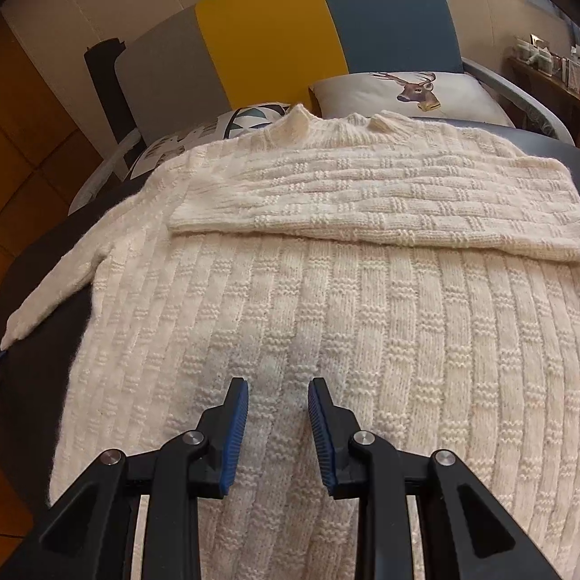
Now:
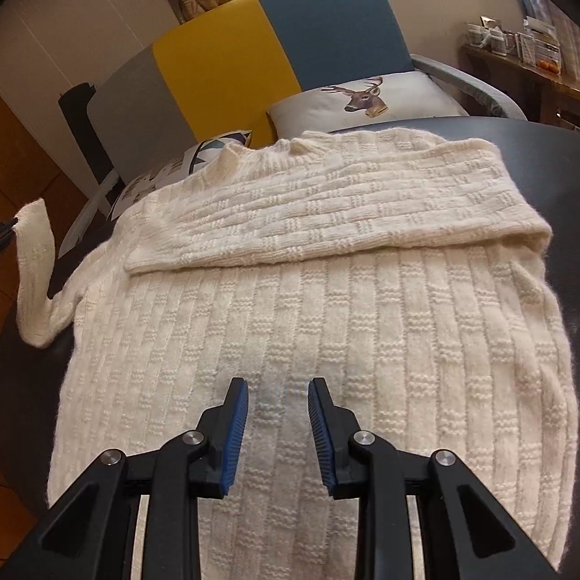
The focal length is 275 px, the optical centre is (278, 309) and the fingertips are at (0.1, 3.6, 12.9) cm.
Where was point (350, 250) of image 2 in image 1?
[465, 245]
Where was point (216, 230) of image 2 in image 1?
[296, 195]
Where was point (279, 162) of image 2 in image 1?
[359, 136]
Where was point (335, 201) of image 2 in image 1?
[440, 190]
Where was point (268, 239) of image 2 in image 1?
[373, 215]
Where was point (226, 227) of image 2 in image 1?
[310, 193]
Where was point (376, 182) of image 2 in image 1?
[475, 179]
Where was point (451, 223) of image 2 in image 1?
[549, 239]
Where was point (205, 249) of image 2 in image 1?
[288, 214]
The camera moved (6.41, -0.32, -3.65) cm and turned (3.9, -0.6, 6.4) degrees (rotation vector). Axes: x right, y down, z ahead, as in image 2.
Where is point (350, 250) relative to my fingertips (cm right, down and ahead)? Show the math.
Match in image 1: (465, 245)
Lens distortion: too large to triangulate
Depth by eye ≈ 17.6 cm
Right of the camera ≈ 4.9 cm
Down from the camera ≈ -3.9 cm
Offset = (right, down, depth) - fingertips = (4.9, -3.9, 17.6) - (0.1, 3.6, 12.9) = (4.8, -7.5, 4.7) cm
If I closed now, would that point be between the fingertips? no
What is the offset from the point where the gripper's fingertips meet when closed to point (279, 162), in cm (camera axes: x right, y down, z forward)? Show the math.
Match in image 1: (359, 136)
Lens distortion: too large to triangulate
Depth by eye ≈ 27.5 cm
Right of the camera ≈ 0.1 cm
Down from the camera ≈ -16.3 cm
Offset = (right, down, depth) - fingertips = (0.1, -16.3, 27.5) - (0.1, 3.6, 12.9) = (0.0, -19.9, 14.6) cm
If I closed now, would that point be between the fingertips? no
